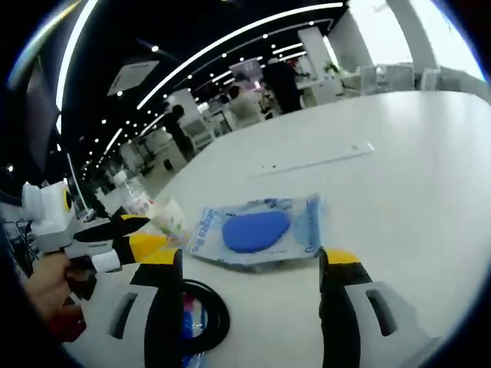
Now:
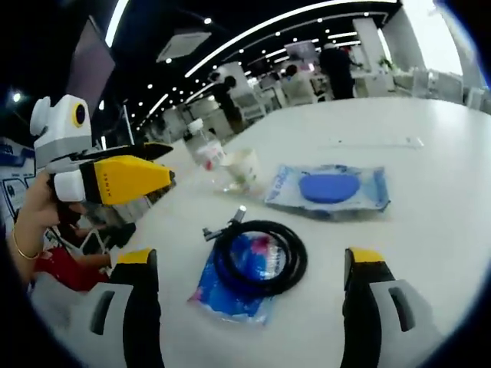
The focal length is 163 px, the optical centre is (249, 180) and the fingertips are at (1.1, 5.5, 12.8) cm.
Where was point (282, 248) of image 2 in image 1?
[204, 306]
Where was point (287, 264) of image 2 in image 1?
[208, 323]
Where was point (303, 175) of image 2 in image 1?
[228, 217]
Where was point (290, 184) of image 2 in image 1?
[214, 230]
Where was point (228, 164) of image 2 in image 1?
[152, 215]
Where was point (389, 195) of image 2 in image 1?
[321, 238]
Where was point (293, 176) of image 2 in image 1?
[218, 220]
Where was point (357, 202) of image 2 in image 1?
[281, 251]
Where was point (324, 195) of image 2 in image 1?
[247, 242]
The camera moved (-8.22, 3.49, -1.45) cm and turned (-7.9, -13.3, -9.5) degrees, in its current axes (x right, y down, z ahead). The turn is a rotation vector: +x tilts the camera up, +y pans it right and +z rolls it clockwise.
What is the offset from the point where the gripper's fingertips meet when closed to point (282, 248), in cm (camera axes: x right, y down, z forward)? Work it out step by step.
Match in image 1: (204, 306)
Lens distortion: too large to triangulate
Depth ≈ 18.9 cm
Right of the camera ≈ 4.2 cm
Down from the camera ≈ 8.5 cm
From the fingertips = (right, down, depth) - fingertips = (4.2, 8.5, 18.9) - (1.1, 5.5, 12.8) = (3.1, 3.0, 6.1) cm
If I closed now, would that point be between the fingertips? no
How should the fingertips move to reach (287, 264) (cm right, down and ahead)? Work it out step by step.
Match in image 1: (208, 323)
Lens distortion: too large to triangulate
Depth ≈ 16.5 cm
Right of the camera ≈ 4.3 cm
Down from the camera ≈ 9.7 cm
From the fingertips = (right, down, depth) - fingertips = (4.3, 9.7, 16.5) - (1.1, 5.5, 12.8) = (3.2, 4.2, 3.7) cm
If I closed now, would that point be between the fingertips? no
